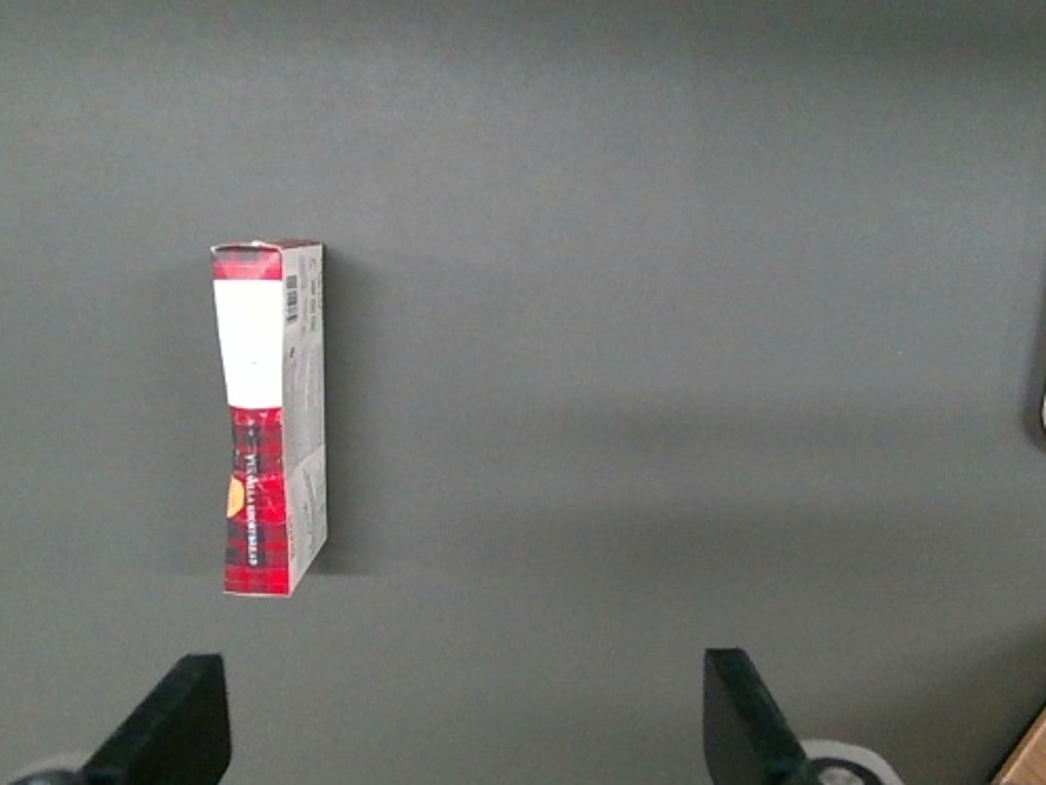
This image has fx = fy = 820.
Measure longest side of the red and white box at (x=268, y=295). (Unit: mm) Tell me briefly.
End to end, the red and white box at (x=268, y=295) spans about 204 mm.
